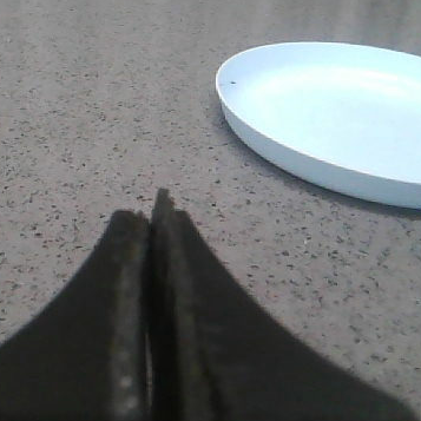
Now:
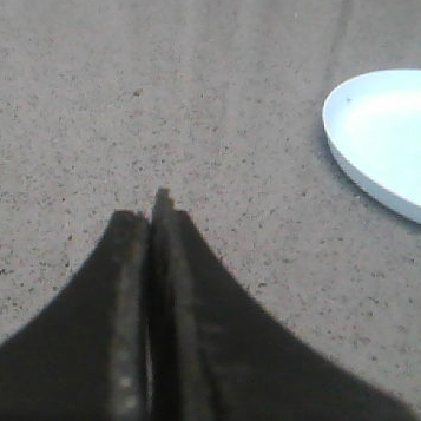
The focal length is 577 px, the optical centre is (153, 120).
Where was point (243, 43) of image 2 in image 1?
[419, 47]
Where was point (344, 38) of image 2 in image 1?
out of view
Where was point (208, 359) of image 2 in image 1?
on the gripper
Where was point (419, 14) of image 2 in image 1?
out of view
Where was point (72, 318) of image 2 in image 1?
on the gripper
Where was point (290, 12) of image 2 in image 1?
out of view
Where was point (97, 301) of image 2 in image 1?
on the gripper
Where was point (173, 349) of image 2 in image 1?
on the gripper
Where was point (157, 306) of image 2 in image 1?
on the gripper
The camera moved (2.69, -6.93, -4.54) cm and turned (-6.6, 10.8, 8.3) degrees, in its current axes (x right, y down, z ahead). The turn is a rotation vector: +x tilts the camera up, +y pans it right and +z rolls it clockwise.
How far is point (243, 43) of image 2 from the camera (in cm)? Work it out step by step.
Same point in image 1: (419, 47)
Lens distortion: small
Corrected for the turn = (419, 47) rotated by (6.6, -10.8, -8.3) degrees = (284, -44)
Disparity in y = -44 - 43 = -87 px
Pixels from centre = -44 - 120 = -164 px
Depth = (focal length * move down - pixels from centre * move ahead) / disparity = (577 * (-6.93) - (-164) * (-4.54)) / (-87) = (-3998.61 - 744.56) / (-87) = -4743.17 / (-87) = 54.5 cm
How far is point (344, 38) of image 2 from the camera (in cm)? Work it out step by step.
Same point in image 1: out of view, so can't triangulate
Estimated depth ≈ 56.7 cm
